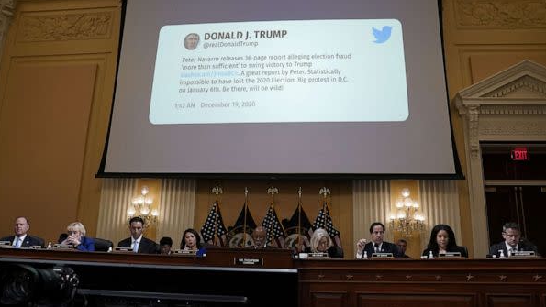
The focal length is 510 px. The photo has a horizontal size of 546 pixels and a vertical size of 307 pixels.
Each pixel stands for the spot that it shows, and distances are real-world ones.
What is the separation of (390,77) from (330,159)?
147 cm

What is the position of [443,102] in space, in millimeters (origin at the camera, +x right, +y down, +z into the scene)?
(2397, -722, 7122)

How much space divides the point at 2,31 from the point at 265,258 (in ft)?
23.7

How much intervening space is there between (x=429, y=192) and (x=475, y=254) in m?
1.03

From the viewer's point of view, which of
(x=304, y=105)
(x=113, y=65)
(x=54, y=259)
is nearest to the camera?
(x=54, y=259)

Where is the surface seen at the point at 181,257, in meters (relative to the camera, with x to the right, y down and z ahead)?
(-0.83, 0.94, 4.61)

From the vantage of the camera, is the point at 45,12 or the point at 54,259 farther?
the point at 45,12

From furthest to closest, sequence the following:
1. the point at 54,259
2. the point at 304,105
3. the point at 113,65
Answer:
the point at 113,65, the point at 304,105, the point at 54,259

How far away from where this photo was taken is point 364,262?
455cm

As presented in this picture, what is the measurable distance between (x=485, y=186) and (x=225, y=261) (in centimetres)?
482

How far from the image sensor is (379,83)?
7.14m

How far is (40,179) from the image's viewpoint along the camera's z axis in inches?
318

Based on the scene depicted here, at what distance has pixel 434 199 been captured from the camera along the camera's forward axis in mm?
7229

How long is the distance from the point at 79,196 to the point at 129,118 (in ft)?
5.02

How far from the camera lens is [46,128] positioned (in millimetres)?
8269

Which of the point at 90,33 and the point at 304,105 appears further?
the point at 90,33

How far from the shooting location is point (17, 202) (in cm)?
799

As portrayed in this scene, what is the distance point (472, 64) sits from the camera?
25.6ft

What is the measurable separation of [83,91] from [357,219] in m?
4.89

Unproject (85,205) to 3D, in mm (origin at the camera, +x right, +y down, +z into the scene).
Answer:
(-2897, 810, 7855)

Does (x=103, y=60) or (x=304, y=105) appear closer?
(x=304, y=105)

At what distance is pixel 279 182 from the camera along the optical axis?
7.53 meters

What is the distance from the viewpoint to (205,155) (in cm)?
719
